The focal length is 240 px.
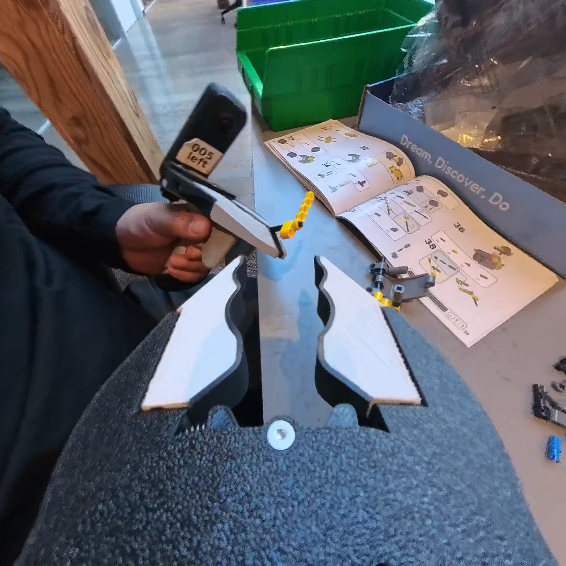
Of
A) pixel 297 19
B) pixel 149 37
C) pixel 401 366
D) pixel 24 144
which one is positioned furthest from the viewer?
pixel 149 37

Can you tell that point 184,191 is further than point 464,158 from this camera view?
No

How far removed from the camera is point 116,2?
10.072ft

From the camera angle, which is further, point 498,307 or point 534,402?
point 498,307

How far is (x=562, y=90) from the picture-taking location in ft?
0.779

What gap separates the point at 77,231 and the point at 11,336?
0.390 feet

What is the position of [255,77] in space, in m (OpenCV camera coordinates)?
(-0.044, -0.329, 0.379)

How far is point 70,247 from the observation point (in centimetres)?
25.2

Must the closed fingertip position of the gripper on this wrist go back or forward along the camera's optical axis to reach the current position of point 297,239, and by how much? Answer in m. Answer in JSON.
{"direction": "forward", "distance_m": 0.116}

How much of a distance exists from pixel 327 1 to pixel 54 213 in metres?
0.551

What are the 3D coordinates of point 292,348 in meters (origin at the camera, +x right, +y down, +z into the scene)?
(0.009, 0.056, 0.205)

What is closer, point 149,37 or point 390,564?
point 390,564

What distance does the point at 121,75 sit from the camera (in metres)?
0.668

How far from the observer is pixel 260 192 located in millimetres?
313

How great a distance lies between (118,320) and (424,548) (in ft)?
0.958

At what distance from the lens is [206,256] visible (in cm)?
21.0

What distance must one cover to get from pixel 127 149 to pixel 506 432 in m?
0.945

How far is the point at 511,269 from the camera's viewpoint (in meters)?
0.233

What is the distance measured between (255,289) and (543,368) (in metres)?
0.255

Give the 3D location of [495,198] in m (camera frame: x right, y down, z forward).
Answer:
(0.218, -0.087, 0.243)

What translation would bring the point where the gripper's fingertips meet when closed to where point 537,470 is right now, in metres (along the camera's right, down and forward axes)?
(0.167, 0.137, 0.003)

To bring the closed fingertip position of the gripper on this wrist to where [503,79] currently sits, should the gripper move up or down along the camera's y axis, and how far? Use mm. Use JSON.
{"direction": "up", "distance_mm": 201}

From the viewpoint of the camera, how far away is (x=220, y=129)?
23.8 cm

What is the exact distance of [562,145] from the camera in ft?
0.716

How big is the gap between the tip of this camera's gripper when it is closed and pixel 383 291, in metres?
0.122

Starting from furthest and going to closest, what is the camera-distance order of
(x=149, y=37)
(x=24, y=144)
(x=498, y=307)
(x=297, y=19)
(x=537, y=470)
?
(x=149, y=37), (x=297, y=19), (x=24, y=144), (x=498, y=307), (x=537, y=470)

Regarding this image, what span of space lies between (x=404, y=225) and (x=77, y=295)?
13.10 inches
